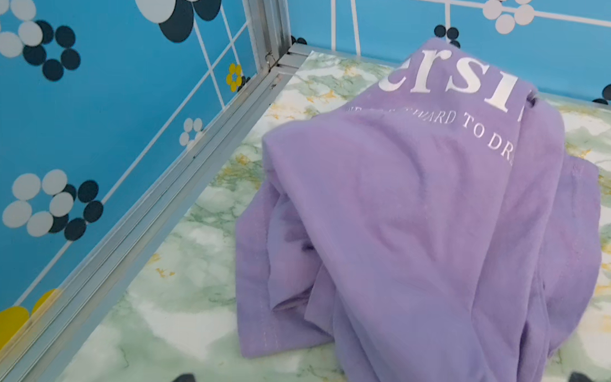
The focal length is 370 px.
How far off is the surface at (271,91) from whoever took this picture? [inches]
17.6 inches, roughly.

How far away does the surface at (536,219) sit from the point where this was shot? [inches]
Looks like 8.6 inches.

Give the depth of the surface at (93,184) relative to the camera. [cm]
34.6 centimetres.

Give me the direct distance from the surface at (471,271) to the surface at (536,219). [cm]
About 5.6 centimetres.

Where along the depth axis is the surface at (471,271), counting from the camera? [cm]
Depth: 21.4 centimetres.

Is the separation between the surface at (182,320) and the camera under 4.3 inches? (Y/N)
N

